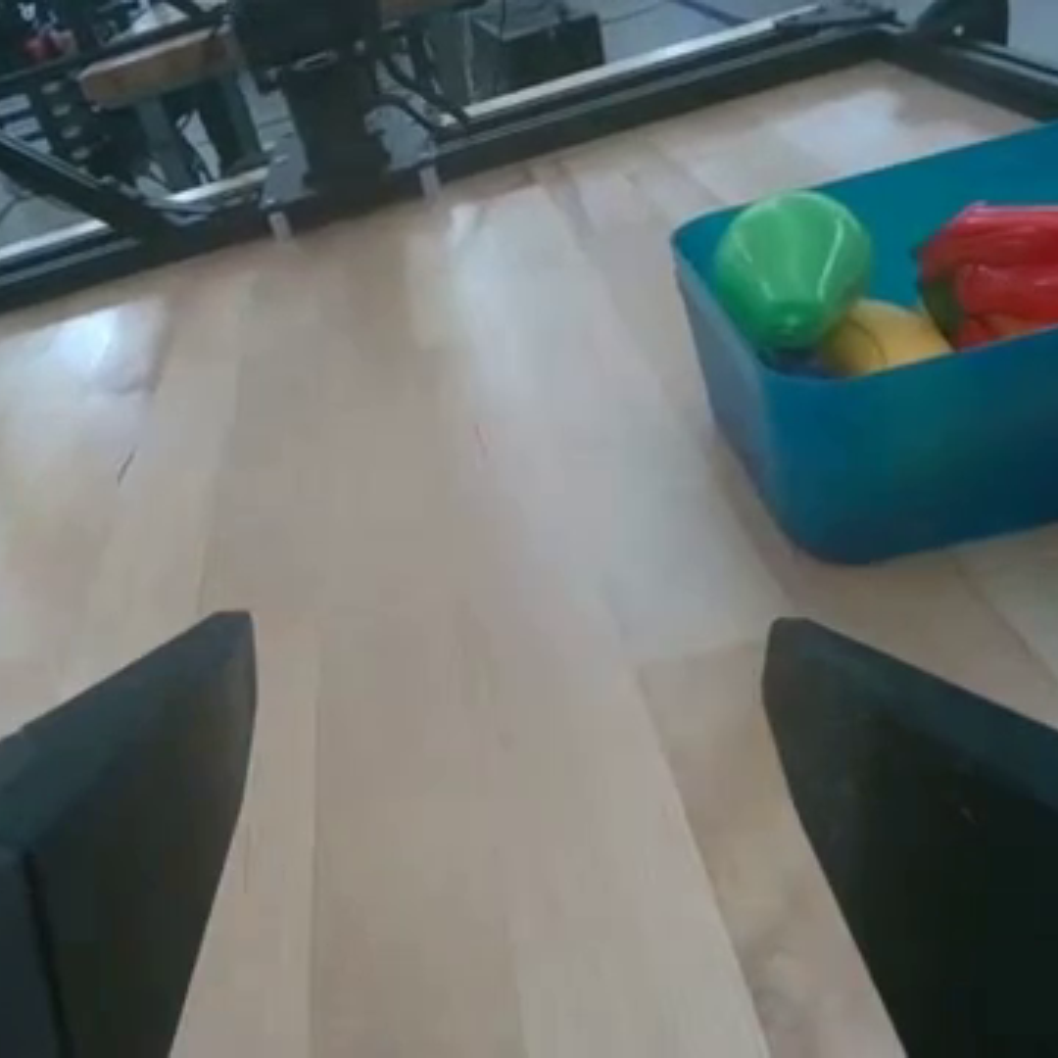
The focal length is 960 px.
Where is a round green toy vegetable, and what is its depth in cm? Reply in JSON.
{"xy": [792, 248], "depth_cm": 30.4}
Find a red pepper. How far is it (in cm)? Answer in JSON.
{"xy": [994, 233], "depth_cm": 28.2}
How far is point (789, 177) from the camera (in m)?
0.509
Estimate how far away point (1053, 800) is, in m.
0.067
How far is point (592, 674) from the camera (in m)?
0.275
